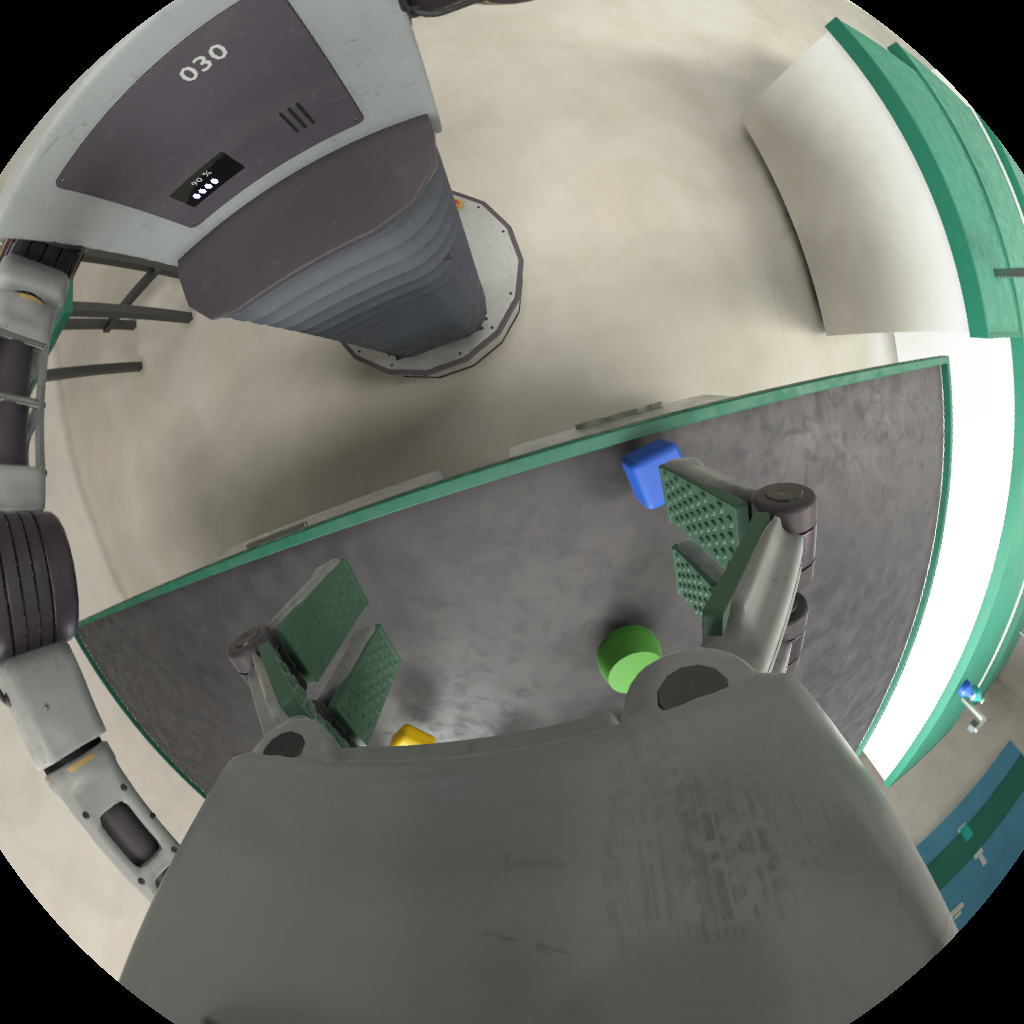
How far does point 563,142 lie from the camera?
88.5cm

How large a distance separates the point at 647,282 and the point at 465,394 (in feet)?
2.533

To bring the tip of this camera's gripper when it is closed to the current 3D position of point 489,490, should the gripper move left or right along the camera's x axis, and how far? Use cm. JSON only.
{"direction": "left", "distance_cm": 2.6}

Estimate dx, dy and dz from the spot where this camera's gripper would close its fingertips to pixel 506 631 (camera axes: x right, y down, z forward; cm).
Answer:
(-0.8, 13.4, 34.1)

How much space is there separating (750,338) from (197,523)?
8.534 ft

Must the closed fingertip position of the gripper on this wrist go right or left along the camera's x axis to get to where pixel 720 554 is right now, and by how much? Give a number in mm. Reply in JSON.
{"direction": "right", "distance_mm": 51}

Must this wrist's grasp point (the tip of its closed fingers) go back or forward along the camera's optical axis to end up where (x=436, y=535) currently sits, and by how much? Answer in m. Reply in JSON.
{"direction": "forward", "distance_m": 0.299}

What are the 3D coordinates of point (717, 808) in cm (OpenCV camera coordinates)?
(1.6, 2.3, 1.9)

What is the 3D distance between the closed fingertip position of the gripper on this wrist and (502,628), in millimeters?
363

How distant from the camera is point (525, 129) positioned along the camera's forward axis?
865mm

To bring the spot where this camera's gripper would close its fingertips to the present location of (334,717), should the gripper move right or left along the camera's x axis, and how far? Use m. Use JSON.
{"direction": "left", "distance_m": 0.059}

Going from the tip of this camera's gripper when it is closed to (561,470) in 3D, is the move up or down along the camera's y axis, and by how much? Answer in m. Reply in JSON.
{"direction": "up", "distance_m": 0.069}

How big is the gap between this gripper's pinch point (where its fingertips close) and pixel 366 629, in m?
0.061

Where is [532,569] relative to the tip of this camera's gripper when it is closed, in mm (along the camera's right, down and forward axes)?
(23, 46, 312)

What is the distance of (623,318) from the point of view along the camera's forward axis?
112.1cm

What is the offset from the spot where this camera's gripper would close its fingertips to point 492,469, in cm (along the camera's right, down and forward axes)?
(-2.1, -6.7, 25.4)

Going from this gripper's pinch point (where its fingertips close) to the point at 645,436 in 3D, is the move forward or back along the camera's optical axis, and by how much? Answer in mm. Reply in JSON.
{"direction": "forward", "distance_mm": 261}

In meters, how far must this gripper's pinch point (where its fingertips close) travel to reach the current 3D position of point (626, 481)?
0.311

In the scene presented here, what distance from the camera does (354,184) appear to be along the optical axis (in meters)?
0.222

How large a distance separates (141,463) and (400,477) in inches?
62.81
